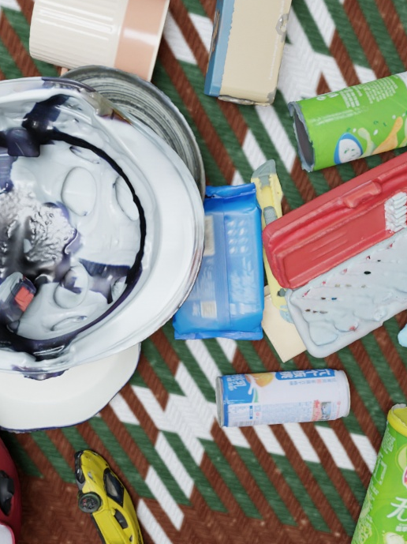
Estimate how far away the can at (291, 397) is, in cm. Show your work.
Edge pixels: (216, 402), (350, 392)
Real span ≈ 14.0 cm
Apparent span = √((350 - 216)² + (402 - 392)²) = 134 px
Focal length ≈ 720 px
Depth = focal length · real span / apparent span = 720 · 14.0 / 134 = 75.2 cm
